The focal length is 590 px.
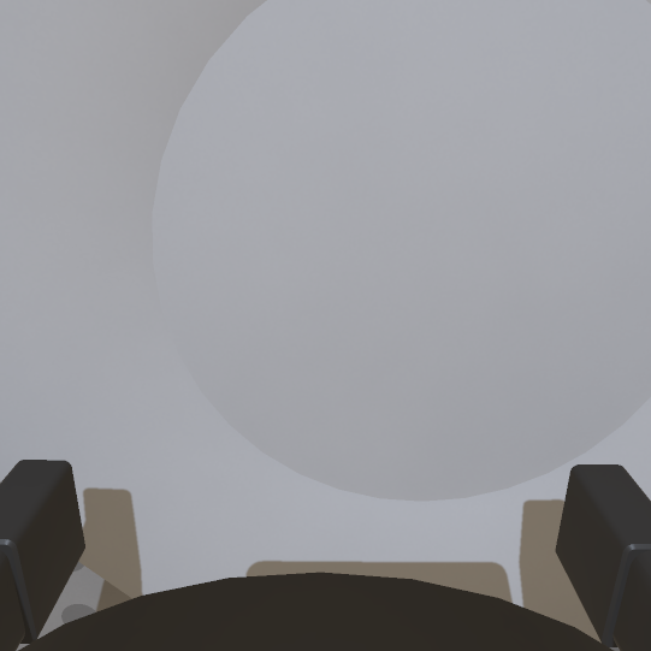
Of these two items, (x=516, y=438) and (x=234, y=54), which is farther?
(x=516, y=438)

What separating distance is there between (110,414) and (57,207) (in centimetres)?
4.5

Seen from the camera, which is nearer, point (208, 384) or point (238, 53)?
point (238, 53)

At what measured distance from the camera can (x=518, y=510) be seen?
0.144 meters

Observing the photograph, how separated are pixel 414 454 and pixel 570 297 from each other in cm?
5.0

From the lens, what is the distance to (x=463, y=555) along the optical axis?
145mm

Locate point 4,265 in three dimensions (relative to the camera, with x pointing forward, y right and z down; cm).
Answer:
(11.4, -6.2, -1.2)

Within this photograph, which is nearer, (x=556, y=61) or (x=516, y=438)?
(x=556, y=61)

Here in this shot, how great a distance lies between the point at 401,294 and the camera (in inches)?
4.96

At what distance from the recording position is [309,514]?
14.2 cm

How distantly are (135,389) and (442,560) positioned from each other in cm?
8.5

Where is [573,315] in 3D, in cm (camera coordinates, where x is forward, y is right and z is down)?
(12.8, 5.4, -0.2)

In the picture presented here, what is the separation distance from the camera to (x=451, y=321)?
128 mm

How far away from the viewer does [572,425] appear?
0.138m

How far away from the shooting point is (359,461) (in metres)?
0.140

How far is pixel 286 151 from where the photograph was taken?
0.115m

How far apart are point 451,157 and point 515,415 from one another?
61mm
